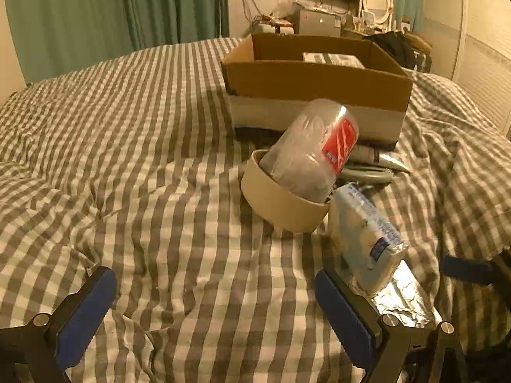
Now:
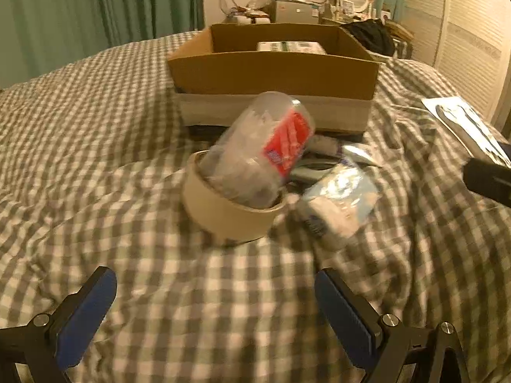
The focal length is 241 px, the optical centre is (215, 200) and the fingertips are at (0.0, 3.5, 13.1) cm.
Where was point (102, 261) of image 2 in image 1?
[162, 250]
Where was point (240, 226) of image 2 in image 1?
[300, 218]
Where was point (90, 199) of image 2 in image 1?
[141, 190]
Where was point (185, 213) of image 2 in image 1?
[248, 206]
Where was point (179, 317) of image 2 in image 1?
[246, 302]
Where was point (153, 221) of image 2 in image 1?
[216, 212]
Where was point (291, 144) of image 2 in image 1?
[343, 146]
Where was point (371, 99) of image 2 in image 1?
[405, 112]
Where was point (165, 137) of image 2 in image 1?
[213, 136]
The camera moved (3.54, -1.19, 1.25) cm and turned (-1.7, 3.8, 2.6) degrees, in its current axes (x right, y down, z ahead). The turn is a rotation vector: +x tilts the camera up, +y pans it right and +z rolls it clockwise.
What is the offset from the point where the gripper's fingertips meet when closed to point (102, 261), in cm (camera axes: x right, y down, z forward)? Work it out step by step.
In image 1: (162, 250)
Lens distortion: too large to triangulate
Depth by eye ≈ 16.6 cm
Right of the camera ≈ -8.6 cm
Down from the camera ≈ 4.7 cm
From the fingertips = (right, down, depth) - fingertips = (-8.6, 4.7, 16.6) - (0.0, 3.5, 13.1) = (-8.6, 1.2, 3.5) cm
Between the fingers? no
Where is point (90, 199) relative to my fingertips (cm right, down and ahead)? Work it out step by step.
In image 1: (141, 190)
Lens distortion: too large to triangulate
Depth by eye ≈ 22.3 cm
Right of the camera ≈ -12.8 cm
Down from the camera ≈ -0.1 cm
From the fingertips = (right, down, depth) - fingertips = (-12.8, -0.1, 22.3) - (0.0, 3.5, 13.1) = (-12.8, -3.6, 9.2) cm
Between the fingers? no
